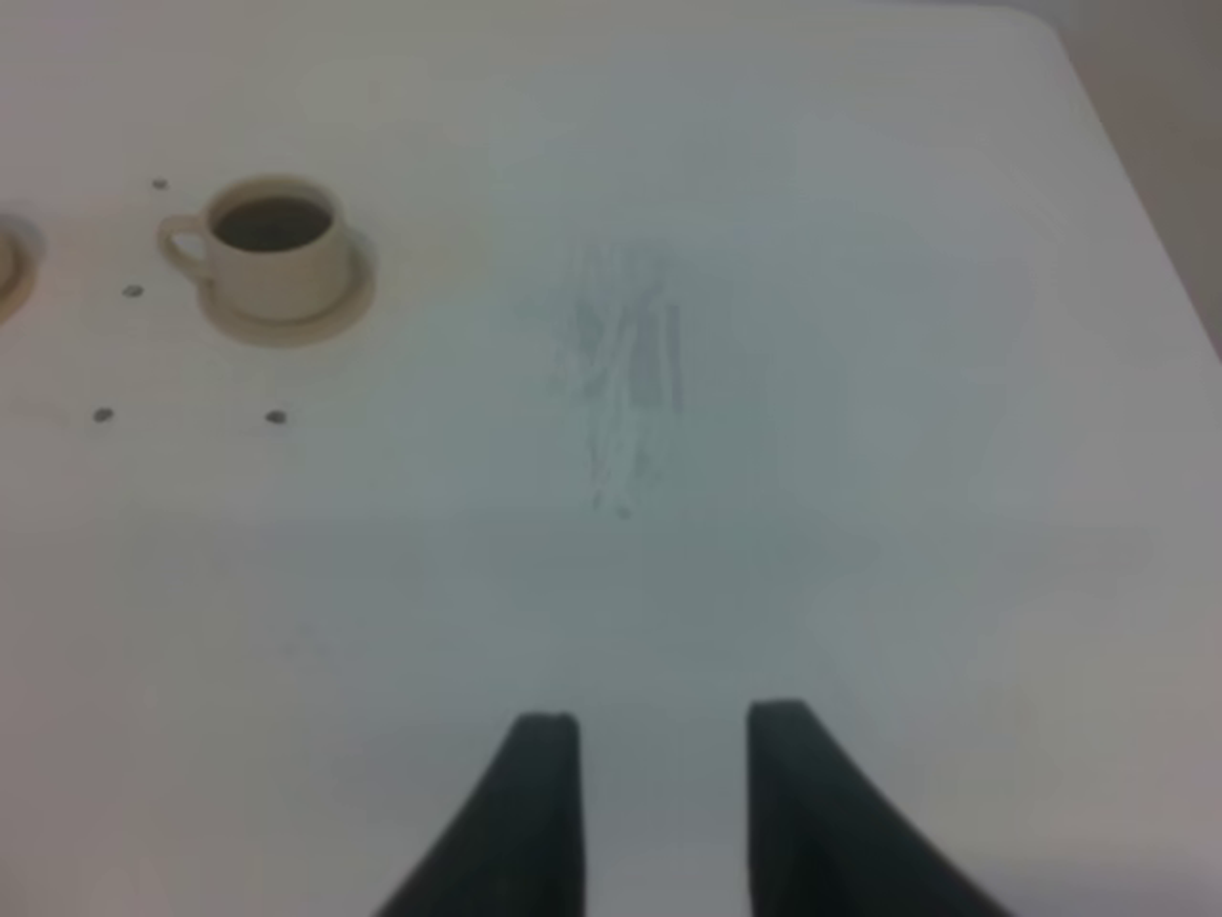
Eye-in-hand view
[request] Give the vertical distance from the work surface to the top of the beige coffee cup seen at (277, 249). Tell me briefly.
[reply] Its top is 4.6 centimetres up.
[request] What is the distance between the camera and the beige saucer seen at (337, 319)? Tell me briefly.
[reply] About 49.5 centimetres from the camera.
